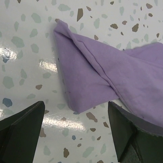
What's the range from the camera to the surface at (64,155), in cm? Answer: Roughly 24.5 cm
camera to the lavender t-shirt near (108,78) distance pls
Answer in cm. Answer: Roughly 23.8 cm
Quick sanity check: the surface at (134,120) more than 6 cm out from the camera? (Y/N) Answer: Y
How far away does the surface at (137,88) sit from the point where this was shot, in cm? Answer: Roughly 26.7 cm
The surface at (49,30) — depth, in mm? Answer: Roughly 228 mm
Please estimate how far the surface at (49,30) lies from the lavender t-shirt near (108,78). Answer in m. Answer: Roughly 0.132 m
